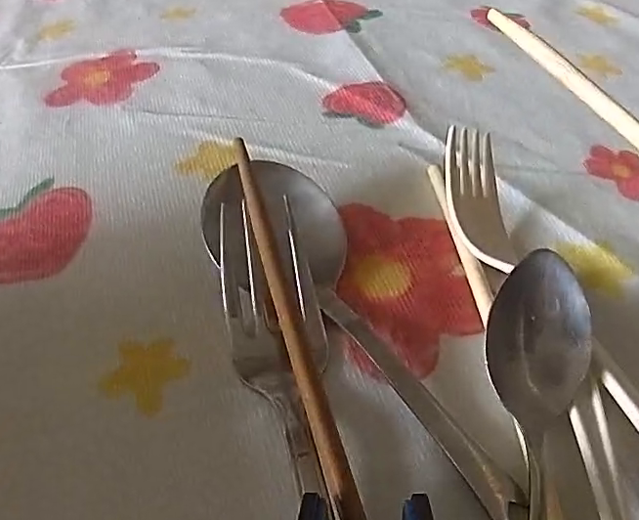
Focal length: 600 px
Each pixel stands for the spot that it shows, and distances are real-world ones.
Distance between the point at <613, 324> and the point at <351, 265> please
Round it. They're about 0.08 metres apart.
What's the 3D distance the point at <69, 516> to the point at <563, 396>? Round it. That's roughly 0.13 metres.
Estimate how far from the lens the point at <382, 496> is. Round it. The depth is 0.13 metres.
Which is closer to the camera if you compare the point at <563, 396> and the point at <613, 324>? The point at <563, 396> is nearer.
